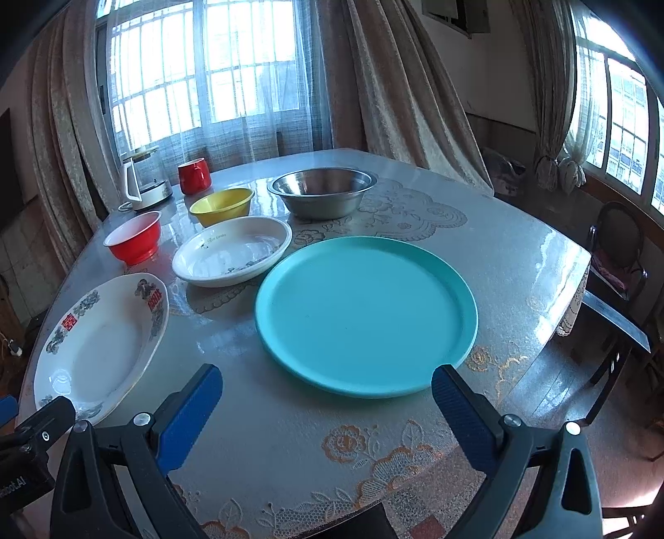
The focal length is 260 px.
Determine the distance from point (169,169) to point (211,234). Use metres. Digits only.
0.89
Determine the distance from point (448,132) to point (282,195). Use metres. Digits only.
1.26
Determine the distance from point (464,179) to point (402,166). Use metres. Digits only.
0.86
What's the range from the camera to point (328,130) (metres)? Digits only.
1.04
What's the camera depth reading for point (464,179) (metres)? Digits only.
1.23
What's the depth to point (211,234) (metres)? Digits only.
0.33
What's the range from the camera to point (448,132) (metres)? Digits only.
1.07
Range to point (282,195) (metres)? Digits only.
0.34
